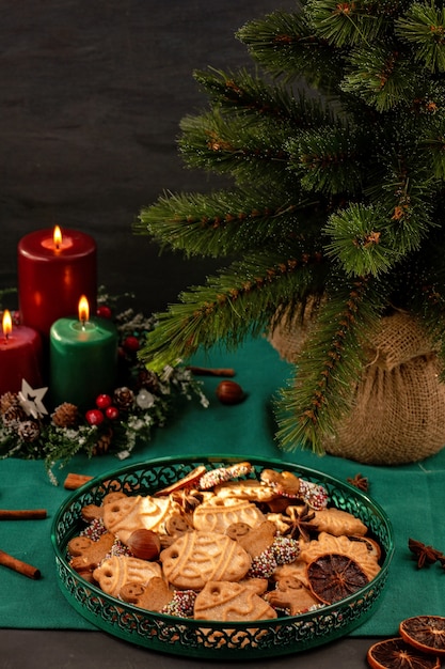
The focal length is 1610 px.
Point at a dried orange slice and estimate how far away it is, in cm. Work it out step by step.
Pixel: (335, 577)
Opposite edges: (307, 577), (367, 577)
Apparent size = 367 − 307 = 60 px
Physical size ≈ 5.2 cm
Distance = focal length × physical size ÷ apparent size = 1610 × 5.2 ÷ 60 = 139.5 cm
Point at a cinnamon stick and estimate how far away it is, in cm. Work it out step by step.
Pixel: (210, 371)
Opposite edges: (186, 368), (234, 373)
Apparent size = √((234 − 186)² + (373 − 368)²) = 48 px
Physical size ≈ 5.5 cm
Distance = focal length × physical size ÷ apparent size = 1610 × 5.5 ÷ 48 = 184.5 cm
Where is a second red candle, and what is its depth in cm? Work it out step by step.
Pixel: (54, 276)
Opposite edges: (35, 328), (73, 230)
Apparent size = √((73 − 35)² + (328 − 230)²) = 105 px
Physical size ≈ 11.2 cm
Distance = focal length × physical size ÷ apparent size = 1610 × 11.2 ÷ 105 = 171.7 cm
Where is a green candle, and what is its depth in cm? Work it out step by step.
Pixel: (82, 359)
Opposite edges: (76, 405), (86, 302)
Apparent size = √((86 − 76)² + (405 − 302)²) = 103 px
Physical size ≈ 10.7 cm
Distance = focal length × physical size ÷ apparent size = 1610 × 10.7 ÷ 103 = 167.3 cm
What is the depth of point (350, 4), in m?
1.36
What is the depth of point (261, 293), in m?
1.46
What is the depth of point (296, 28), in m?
1.48
